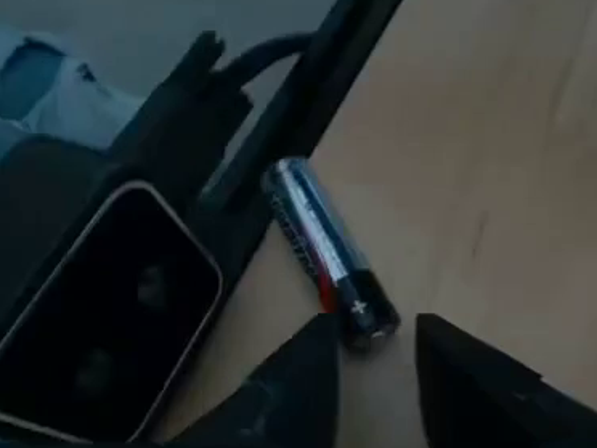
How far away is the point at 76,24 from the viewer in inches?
54.84

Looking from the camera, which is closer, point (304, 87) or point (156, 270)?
point (156, 270)

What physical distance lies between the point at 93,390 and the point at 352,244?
0.064m

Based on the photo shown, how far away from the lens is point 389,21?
164mm

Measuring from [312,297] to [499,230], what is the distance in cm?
4.8

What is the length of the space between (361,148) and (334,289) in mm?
45

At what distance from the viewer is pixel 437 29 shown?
0.524 feet

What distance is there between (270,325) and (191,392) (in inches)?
0.92

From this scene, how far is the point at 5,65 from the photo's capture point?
1.617 ft

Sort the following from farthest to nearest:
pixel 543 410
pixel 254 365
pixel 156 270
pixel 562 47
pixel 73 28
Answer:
pixel 73 28, pixel 562 47, pixel 254 365, pixel 156 270, pixel 543 410

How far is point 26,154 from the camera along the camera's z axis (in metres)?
0.088

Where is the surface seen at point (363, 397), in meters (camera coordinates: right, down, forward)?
(0.014, 0.038, 0.111)

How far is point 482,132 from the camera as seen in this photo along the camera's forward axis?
0.454ft

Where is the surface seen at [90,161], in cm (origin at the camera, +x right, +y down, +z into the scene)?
(-3.4, -1.0, 8.7)

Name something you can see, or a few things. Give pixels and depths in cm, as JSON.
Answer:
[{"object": "loose battery", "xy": [329, 254], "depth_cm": 12.1}]

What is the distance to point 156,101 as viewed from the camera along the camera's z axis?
0.110 metres

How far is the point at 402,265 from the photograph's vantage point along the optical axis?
124mm

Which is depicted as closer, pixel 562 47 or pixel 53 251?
pixel 53 251
